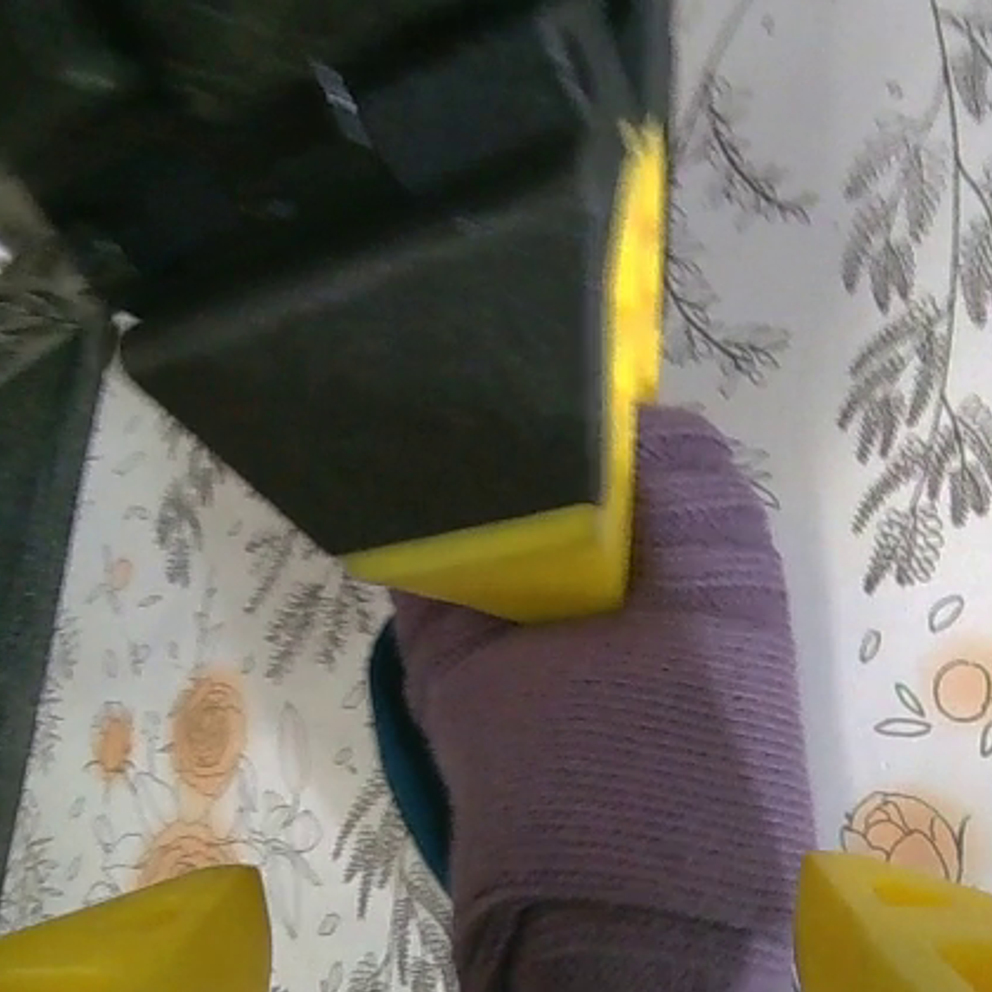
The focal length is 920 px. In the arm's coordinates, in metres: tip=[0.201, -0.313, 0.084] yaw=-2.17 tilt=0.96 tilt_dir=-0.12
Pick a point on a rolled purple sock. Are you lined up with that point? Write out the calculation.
Rolled purple sock: pixel (629, 756)
Going straight down, the gripper lands at: (581, 904)
Gap right in the image ≈ 0.005 m
Gap up in the image ≈ 0.016 m
Image right, in the arm's axes = (cos(yaw), sin(yaw)) = (cos(-2.17), sin(-2.17)) = (-0.564, -0.826)
Image up, in the arm's axes = (-sin(yaw), cos(yaw)) = (0.826, -0.564)
Move = gap right × image right + gap up × image up = 0.005 × (-0.564, -0.826) + 0.016 × (0.826, -0.564) = (0.010, -0.013) m
Target = tip + move = (0.201, -0.313) + (0.010, -0.013) = (0.211, -0.326) m
Length of the move = √(0.010² + (-0.013)²) = 0.016 m
Lined up (within 0.02 m)? 0.016 < 0.02, so yes
